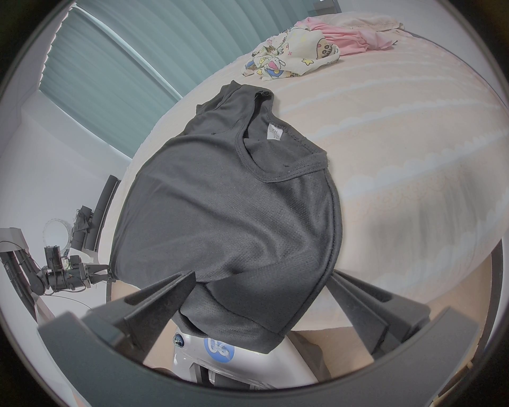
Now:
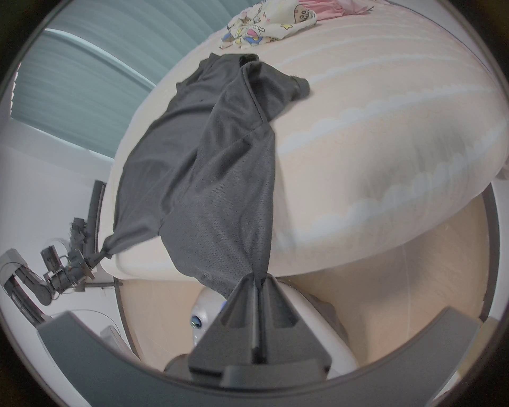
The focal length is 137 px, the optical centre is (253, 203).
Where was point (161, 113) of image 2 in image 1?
[179, 132]
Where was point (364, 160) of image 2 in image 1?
[360, 243]
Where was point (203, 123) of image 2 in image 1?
[211, 159]
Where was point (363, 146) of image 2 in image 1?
[364, 227]
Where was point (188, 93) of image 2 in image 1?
[205, 119]
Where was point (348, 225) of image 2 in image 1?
[327, 307]
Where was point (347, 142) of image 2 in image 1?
[347, 219]
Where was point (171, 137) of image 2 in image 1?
[181, 165]
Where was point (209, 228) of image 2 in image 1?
[198, 275]
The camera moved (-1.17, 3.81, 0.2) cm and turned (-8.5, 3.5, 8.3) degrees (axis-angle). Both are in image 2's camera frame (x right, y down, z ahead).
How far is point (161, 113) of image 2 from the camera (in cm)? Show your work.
Match in image 1: (179, 132)
Lens distortion: too large to triangulate
Depth by eye: about 34.4 cm
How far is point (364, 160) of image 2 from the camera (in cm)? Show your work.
Match in image 1: (360, 243)
Lens distortion: too large to triangulate
Depth by eye: about 8.5 cm
